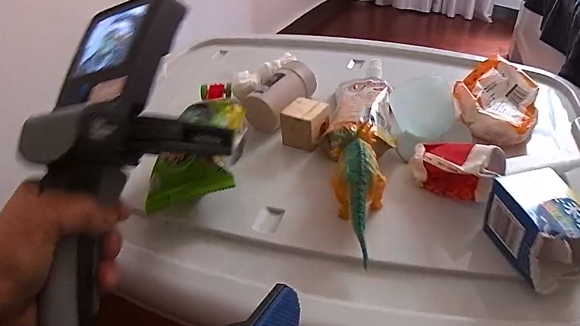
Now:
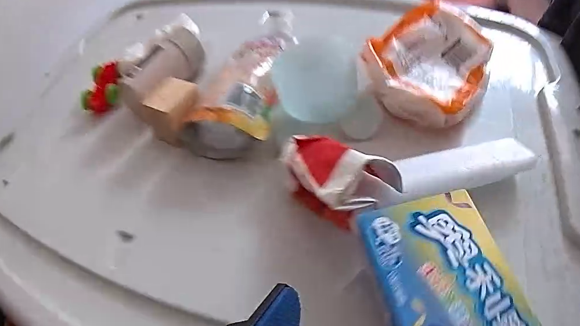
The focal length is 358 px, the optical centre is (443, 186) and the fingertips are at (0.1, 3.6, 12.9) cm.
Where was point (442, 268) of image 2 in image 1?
[551, 203]
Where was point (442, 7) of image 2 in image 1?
[502, 61]
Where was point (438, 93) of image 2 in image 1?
[512, 119]
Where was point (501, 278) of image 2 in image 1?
out of view
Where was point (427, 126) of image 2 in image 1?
[504, 142]
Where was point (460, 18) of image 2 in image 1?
[516, 70]
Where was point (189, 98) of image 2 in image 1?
[324, 113]
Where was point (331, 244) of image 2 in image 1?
[457, 213]
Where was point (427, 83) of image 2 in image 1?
[503, 113]
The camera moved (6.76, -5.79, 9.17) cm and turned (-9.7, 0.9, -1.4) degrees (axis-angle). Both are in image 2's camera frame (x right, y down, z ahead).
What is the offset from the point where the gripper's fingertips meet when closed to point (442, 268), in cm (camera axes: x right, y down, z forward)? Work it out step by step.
In image 1: (551, 203)
Lens distortion: small
Without the rotation = (551, 203) rotated by (9.7, -0.9, 1.4) degrees = (546, 145)
Shift in y = 145 - 268 = -123 px
Pixels from centre = 145 - 186 = -41 px
Depth = (focal length * move down - pixels from centre * move ahead) / shift = (358 * (-5.79) - (-41) * 9.17) / (-123) = (-2072.82 - (-375.97)) / (-123) = -1696.85 / (-123) = 13.8 cm
Right of the camera = (x - centre x) * depth / focal length = (442 - 443) * 13.8 / 358 = 0.0 cm
Down from the camera = (y - centre y) * depth / focal length = (268 - 186) * 13.8 / 358 = 3.2 cm
From the fingertips = (right, down, depth) - fingertips = (0.0, 3.2, 13.8) - (0.1, 3.6, 12.9) = (-0.1, -0.4, 0.9) cm
Would closing now pinch that exact spot? maybe
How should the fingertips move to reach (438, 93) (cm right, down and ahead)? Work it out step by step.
In image 1: (512, 119)
Lens distortion: small
Without the rotation = (512, 119) rotated by (9.7, -0.9, 1.4) degrees = (512, 56)
Shift in x = 512 - 438 = 74 px
Pixels from centre = 512 - 443 = 69 px
Depth = (focal length * move right - pixels from centre * move ahead) / shift = (358 * 6.76 - 69 * 9.17) / 74 = (2420.08 - 632.73) / 74 = 1787.35 / 74 = 24.2 cm
Right of the camera = (x - centre x) * depth / focal length = (438 - 443) * 24.2 / 358 = -0.3 cm
Down from the camera = (y - centre y) * depth / focal length = (93 - 186) * 24.2 / 358 = -6.3 cm
From the fingertips = (right, down, depth) - fingertips = (-0.3, -6.3, 24.2) - (0.1, 3.6, 12.9) = (-0.4, -9.9, 11.3) cm
Would closing now pinch that exact spot? no
